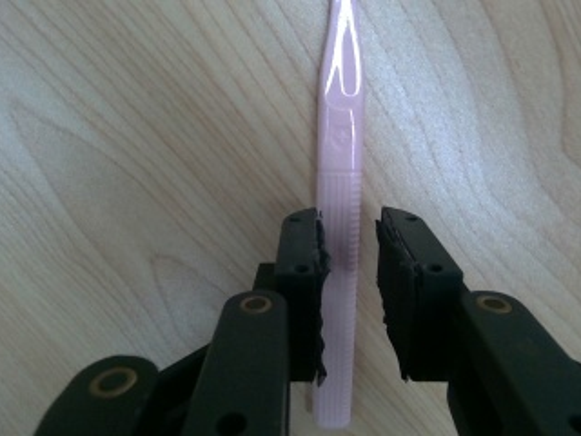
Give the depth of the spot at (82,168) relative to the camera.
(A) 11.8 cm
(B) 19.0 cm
(A) 11.8 cm
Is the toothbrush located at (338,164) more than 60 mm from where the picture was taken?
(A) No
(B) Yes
(B) Yes
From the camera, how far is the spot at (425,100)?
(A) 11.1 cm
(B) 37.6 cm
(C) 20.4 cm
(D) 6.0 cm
(A) 11.1 cm
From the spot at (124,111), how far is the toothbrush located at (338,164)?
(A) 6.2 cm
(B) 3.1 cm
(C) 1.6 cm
(A) 6.2 cm
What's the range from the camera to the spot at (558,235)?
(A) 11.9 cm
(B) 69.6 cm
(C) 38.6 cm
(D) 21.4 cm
(A) 11.9 cm
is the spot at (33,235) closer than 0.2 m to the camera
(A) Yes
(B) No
(A) Yes
